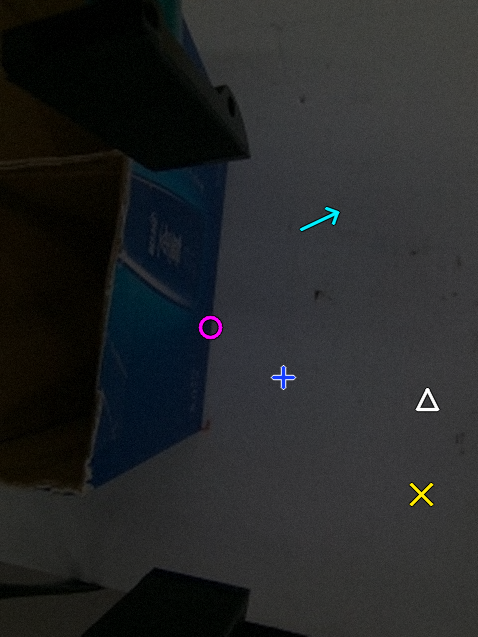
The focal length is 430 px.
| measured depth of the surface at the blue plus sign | 33.5 cm. |
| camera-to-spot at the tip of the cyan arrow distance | 33.4 cm. |
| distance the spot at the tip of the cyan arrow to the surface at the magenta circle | 13.3 cm. |
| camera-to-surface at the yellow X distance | 30.8 cm. |
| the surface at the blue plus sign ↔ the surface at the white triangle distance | 10.5 cm. |
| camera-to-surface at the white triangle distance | 31.2 cm. |
